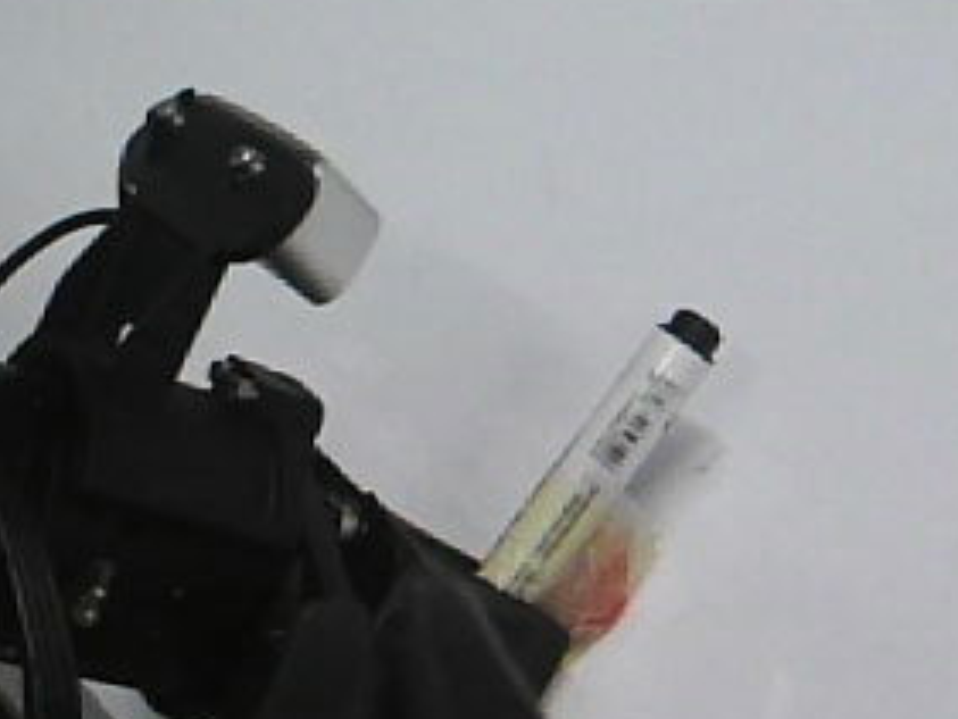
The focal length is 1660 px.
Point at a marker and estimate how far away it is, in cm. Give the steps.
Pixel: (663, 373)
Opposite edges: (508, 591), (701, 314)
Span in pixels = √((701 − 508)² + (591 − 314)²) = 338 px
Real span ≈ 8.2 cm
Depth = focal length × real span / span in pixels = 1660 × 8.2 / 338 = 40.3 cm
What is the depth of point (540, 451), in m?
0.43
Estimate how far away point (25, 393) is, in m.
0.32
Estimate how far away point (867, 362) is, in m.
0.40
